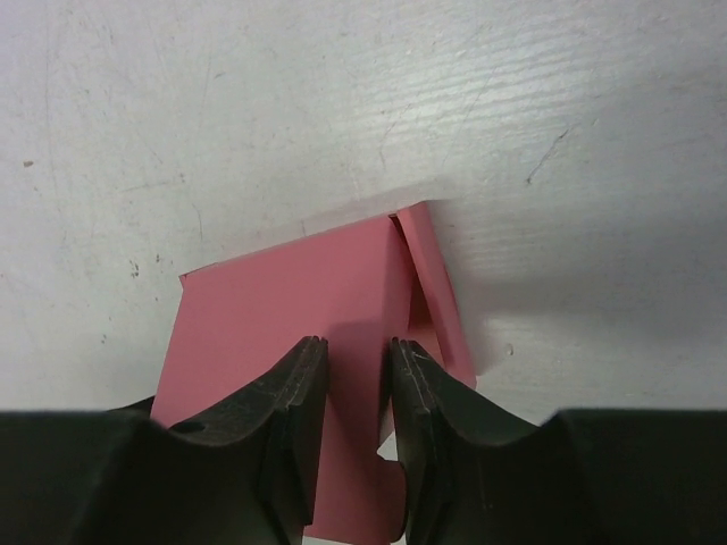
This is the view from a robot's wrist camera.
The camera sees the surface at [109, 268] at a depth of 29 centimetres.
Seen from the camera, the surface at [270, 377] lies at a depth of 10 centimetres.
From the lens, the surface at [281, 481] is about 7 centimetres away.
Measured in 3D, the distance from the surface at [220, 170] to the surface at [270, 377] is 15 centimetres.
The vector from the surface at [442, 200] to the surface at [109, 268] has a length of 23 centimetres.
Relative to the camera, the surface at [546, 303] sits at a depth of 17 centimetres.
